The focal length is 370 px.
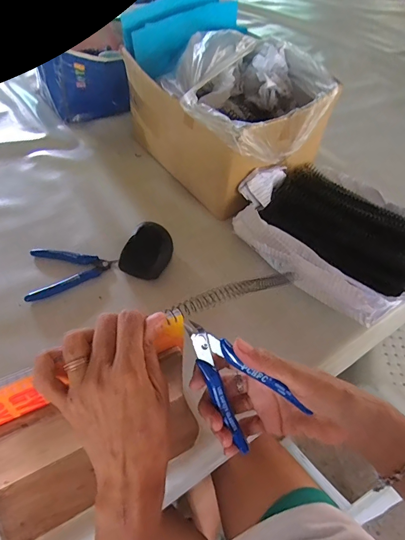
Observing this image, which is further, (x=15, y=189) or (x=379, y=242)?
(x=15, y=189)

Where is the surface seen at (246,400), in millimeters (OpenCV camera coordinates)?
(40, 119, 332)

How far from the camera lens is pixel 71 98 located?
668mm

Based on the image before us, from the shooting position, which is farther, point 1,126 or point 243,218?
point 1,126

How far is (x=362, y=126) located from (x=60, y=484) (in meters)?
0.79

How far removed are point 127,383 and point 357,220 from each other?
0.41 m

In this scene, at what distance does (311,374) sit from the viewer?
286 millimetres

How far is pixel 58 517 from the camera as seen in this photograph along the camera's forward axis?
0.34 m

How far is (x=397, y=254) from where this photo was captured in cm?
48.5

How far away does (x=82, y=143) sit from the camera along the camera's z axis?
0.65 metres

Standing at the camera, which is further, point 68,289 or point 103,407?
point 68,289

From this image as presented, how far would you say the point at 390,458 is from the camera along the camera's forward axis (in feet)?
1.00

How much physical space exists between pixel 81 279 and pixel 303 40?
0.96m

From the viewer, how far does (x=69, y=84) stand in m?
0.65

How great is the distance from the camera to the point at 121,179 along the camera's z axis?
613mm

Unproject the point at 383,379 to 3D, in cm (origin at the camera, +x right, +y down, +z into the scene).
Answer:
(34.9, 21.1, 70.6)

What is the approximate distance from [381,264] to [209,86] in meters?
0.38

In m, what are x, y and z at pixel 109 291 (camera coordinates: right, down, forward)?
(-0.124, 0.029, 0.488)

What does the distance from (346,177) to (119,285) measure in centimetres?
42.8

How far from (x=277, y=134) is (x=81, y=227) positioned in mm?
313

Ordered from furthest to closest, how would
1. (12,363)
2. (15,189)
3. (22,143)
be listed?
(22,143) > (15,189) > (12,363)

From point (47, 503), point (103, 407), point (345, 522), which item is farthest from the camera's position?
point (345, 522)

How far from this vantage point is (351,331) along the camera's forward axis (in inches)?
17.64
